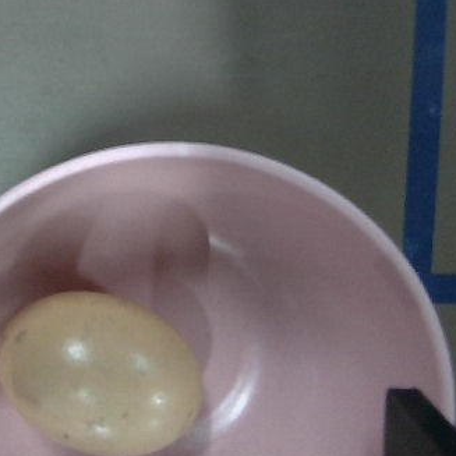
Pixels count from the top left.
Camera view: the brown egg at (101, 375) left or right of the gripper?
left

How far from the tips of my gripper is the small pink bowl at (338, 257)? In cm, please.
5.4 centimetres

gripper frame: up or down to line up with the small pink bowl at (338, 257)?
up

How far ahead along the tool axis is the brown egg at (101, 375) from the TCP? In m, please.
0.013 metres

